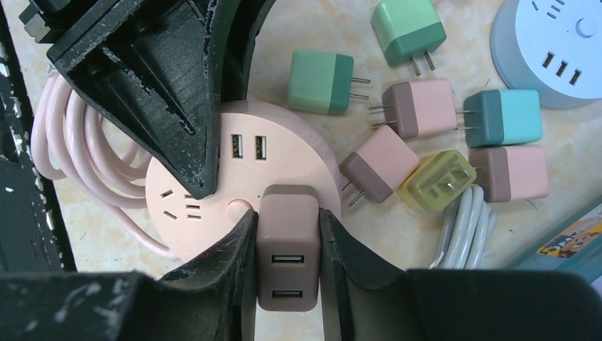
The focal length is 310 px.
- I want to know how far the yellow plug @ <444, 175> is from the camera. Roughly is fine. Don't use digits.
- two hundred two millimetres
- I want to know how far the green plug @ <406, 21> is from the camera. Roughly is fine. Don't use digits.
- two hundred twenty-five millimetres
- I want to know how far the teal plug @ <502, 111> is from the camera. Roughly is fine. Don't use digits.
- two hundred twenty-five millimetres
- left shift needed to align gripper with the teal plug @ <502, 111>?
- no
